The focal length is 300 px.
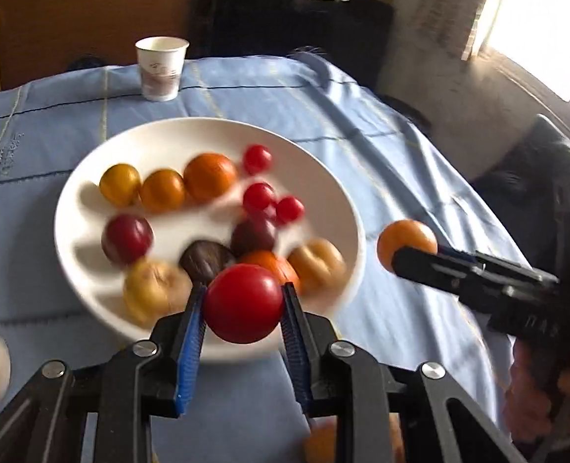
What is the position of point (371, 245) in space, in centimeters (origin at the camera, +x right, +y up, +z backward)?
(9.0, -1.5, -30.9)

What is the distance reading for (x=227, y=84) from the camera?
462 mm

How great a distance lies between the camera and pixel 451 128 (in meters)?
1.347

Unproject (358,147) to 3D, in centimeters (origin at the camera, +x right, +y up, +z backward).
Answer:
(11.0, 12.0, -42.4)

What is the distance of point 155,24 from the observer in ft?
2.945

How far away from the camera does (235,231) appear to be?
0.224 metres

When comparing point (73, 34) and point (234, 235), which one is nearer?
point (234, 235)

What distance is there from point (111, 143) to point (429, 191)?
1.337 feet

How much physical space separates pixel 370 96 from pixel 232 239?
0.484 metres

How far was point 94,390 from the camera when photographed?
60 millimetres

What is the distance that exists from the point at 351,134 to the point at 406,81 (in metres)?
1.354

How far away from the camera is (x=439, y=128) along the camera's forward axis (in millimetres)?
1403

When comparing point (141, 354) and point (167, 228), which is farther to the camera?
point (167, 228)

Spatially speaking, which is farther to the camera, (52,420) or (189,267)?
(189,267)

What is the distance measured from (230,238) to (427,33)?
1.588 meters

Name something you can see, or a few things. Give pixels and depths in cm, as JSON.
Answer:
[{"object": "white plate", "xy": [322, 173], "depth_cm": 31.0}, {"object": "red tomato", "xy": [243, 310], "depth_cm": 10.5}, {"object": "paper cup", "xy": [161, 68], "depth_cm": 34.3}]

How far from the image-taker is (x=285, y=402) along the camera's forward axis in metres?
0.188

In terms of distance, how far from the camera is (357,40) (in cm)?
129.0
